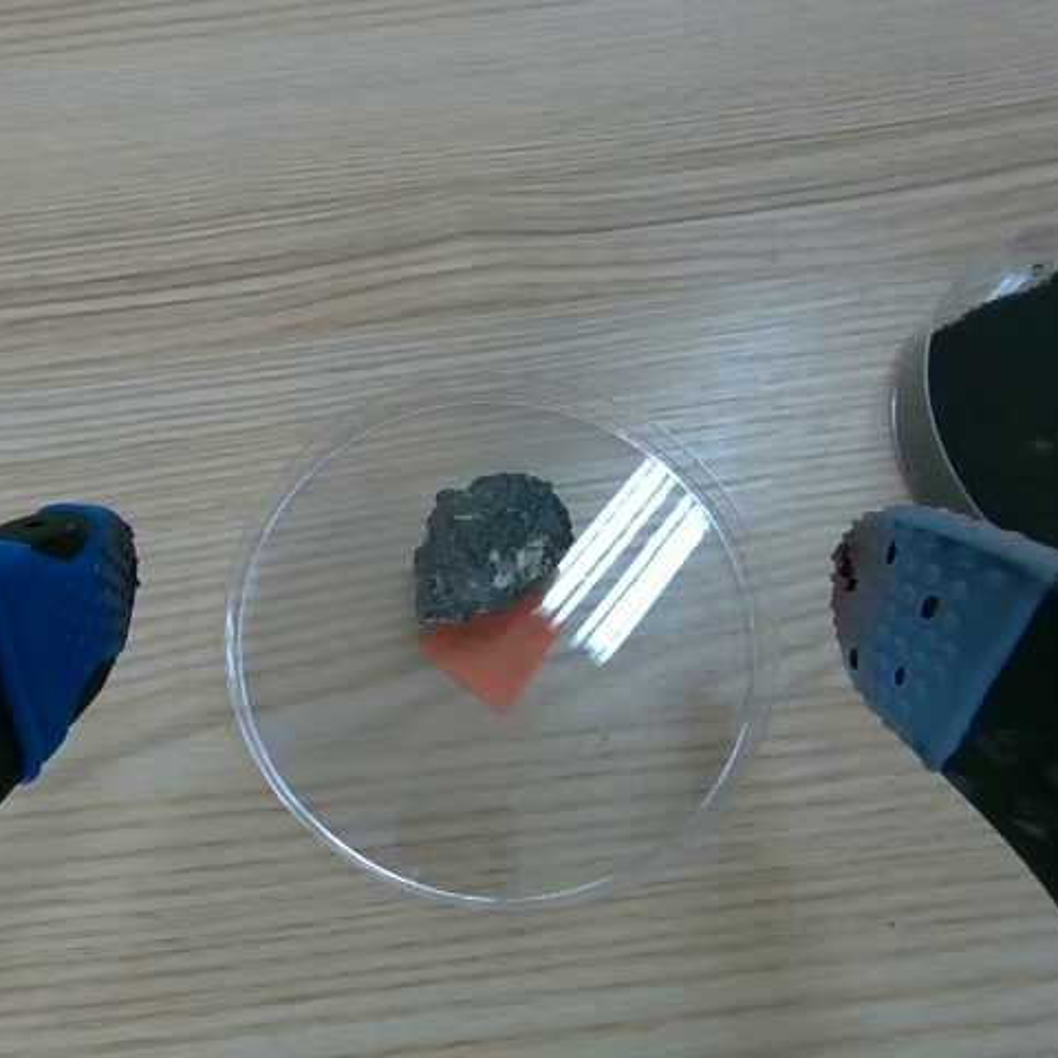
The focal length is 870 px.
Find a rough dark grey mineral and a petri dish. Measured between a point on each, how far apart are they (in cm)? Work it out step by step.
Rough dark grey mineral: at (497, 534), depth ≈ 15.3 cm
Petri dish: at (556, 799), depth ≈ 14.8 cm
Offset across the image ≈ 4.6 cm
Depth offset = 15.3 − 14.8 = 0.5 cm
Straight-line distance = √(offset across the image² + depth offset²) = √(4.6² + 0.5²) = 4.6 cm
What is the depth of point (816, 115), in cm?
20.2
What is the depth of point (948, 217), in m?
0.190
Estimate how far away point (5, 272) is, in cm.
19.2
